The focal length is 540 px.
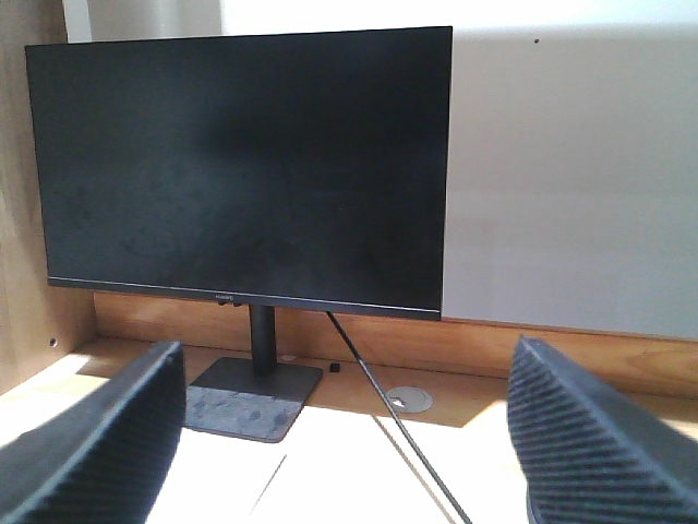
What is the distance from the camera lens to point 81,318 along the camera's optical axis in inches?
36.28

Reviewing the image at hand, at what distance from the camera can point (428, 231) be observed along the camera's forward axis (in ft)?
1.980

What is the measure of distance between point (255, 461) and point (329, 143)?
37.2 cm

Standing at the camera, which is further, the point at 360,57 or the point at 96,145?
the point at 96,145

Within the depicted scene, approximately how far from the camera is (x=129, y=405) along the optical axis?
9.3 cm

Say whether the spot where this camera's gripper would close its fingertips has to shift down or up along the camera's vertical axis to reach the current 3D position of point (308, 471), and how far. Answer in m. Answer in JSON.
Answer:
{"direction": "down", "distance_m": 0.226}

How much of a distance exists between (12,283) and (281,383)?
409 millimetres

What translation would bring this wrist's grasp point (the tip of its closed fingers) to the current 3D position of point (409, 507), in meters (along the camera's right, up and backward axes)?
(0.060, -0.240, -0.434)

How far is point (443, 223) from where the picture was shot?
0.600 metres

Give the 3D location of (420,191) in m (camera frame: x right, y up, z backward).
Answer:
(0.077, 0.056, -0.598)

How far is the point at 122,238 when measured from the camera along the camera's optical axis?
70.4cm

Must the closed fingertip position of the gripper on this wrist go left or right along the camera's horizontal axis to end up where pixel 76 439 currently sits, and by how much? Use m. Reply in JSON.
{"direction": "left", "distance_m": 0.039}

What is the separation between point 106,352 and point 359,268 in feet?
1.688

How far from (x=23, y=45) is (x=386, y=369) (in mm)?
703

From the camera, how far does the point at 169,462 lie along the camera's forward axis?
0.377ft

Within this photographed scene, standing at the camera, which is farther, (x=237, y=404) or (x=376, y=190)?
(x=237, y=404)

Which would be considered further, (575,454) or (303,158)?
(303,158)

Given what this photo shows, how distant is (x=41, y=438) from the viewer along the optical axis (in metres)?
0.077

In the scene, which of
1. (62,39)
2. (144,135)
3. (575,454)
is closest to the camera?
(575,454)

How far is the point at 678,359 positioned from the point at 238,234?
0.616 meters

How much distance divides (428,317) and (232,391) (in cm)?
31.3

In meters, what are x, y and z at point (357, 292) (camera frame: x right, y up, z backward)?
(0.008, -0.059, -0.638)

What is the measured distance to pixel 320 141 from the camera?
2.017ft

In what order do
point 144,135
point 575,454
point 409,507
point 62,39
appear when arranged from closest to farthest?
point 575,454, point 409,507, point 144,135, point 62,39

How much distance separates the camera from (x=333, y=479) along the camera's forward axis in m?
0.592

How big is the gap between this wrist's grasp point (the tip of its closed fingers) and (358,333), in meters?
0.734

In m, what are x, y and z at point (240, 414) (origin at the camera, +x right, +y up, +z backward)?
(-0.143, -0.224, -0.705)
